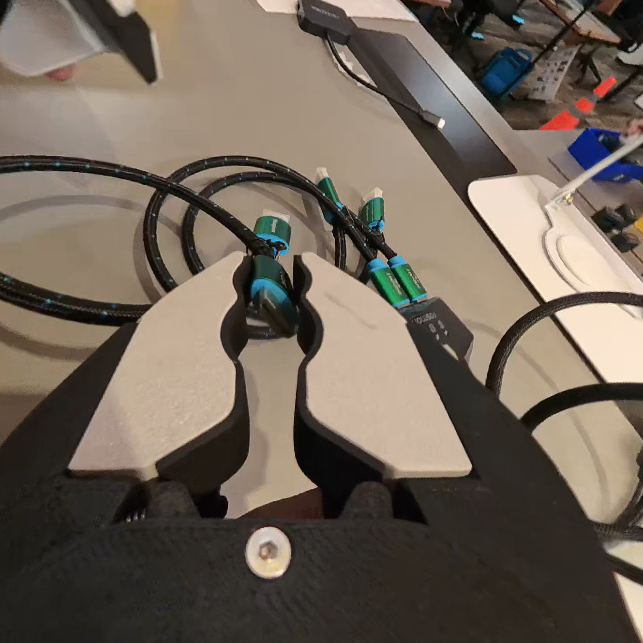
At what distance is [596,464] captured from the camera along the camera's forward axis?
0.298 meters

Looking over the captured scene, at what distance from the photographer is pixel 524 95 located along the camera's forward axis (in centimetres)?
390.0

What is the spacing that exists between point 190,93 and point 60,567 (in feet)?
1.072

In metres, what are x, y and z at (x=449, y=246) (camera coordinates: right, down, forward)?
(0.104, -0.066, 0.339)

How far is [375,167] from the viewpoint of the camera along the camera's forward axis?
0.345 meters

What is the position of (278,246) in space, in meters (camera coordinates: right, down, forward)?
(-0.020, -0.034, 0.166)

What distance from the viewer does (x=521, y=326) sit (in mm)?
238

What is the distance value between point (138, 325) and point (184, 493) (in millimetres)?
46

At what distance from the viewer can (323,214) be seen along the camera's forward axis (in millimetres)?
268

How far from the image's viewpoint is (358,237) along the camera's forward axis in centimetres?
25.3

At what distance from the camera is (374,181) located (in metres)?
0.335

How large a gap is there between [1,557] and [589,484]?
0.324m

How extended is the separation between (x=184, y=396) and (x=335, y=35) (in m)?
0.481

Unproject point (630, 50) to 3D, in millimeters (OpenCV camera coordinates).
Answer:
(3518, -3168, 4660)

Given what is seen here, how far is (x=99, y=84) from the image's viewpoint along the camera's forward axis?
9.72 inches

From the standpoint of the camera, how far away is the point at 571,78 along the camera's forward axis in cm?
483.2

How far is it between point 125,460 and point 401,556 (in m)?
0.044
